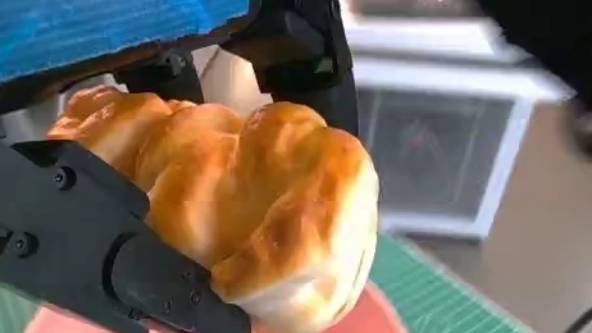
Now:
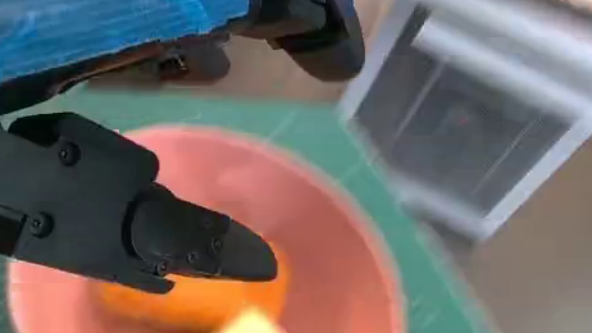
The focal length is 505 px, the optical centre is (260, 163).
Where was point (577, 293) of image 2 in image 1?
[590, 259]
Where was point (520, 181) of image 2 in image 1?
[492, 174]
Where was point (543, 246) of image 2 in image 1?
[541, 226]
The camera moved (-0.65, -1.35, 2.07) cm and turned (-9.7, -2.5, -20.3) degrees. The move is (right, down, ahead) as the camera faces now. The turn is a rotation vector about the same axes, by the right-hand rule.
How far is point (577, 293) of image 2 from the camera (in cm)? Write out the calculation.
Match in image 1: (590, 259)
Lens distortion: small
Without the rotation = (590, 259) rotated by (9.7, 2.5, 20.3) degrees = (570, 286)
Disparity in x = 570 - 577 = -7 px, too small to triangulate
Depth by eye ≈ 151.2 cm
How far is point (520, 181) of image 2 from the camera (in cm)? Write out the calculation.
Match in image 1: (492, 174)
Lens distortion: small
Without the rotation = (492, 174) rotated by (9.7, 2.5, 20.3) degrees = (514, 175)
Disparity in x = 514 - 520 = -6 px, too small to triangulate
Depth by eye ≈ 133.7 cm
